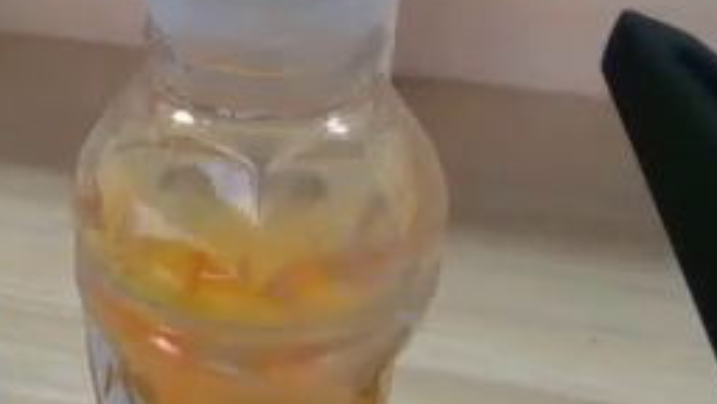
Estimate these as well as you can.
[request] Let me check the distance from the orange drink bottle located at 261,279 to the spot at pixel 606,136. A rough figure will do.
[reply] 15 in.
[request] Tell me the distance between the spot at pixel 572,338 and the spot at pixel 441,12. A rough figure will do.
[reply] 8 in.
[request] Tell me how far into the scene the orange drink bottle located at 261,279 sits, measured from the camera. A rough figure will do.
[reply] 6 in.
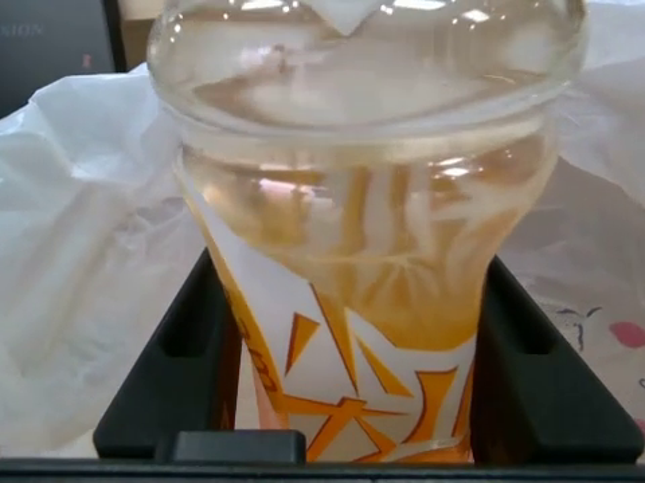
[request] Let me check the distance from the spot at pixel 563,256 to the spot at pixel 27,175. A rough figure will do.
[reply] 10 in.
[request] Tell me the distance between the spot at pixel 93,94 and the spot at pixel 640,74. A rough figure will do.
[reply] 6 in.
[request] Tell me how far into the scene the spot at pixel 27,175 sits, measured from the camera. A rough figure will do.
[reply] 4 in.
